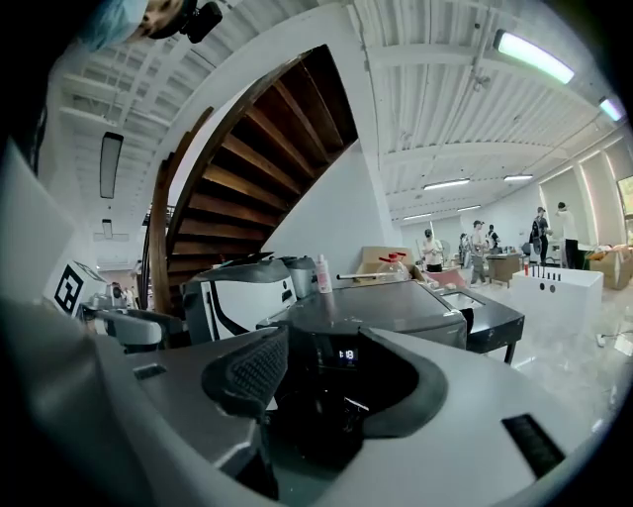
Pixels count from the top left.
what is distance between the small lit display near x=346, y=355 and point x=291, y=170 Answer: 1.81 meters or so.
Camera distance of point x=263, y=221? Answer: I'd say 1.82 meters.
Find the distance between point x=406, y=126 and the camera. Answer: It's about 1.52 meters away.
Point x=246, y=321 — depth? Answer: Its depth is about 0.66 meters.
Estimate the camera's range to point x=223, y=172. Answer: I'd estimate 1.04 meters.
the small lit display near x=346, y=355 further from lens than point x=222, y=250
Answer yes or no. Answer: no
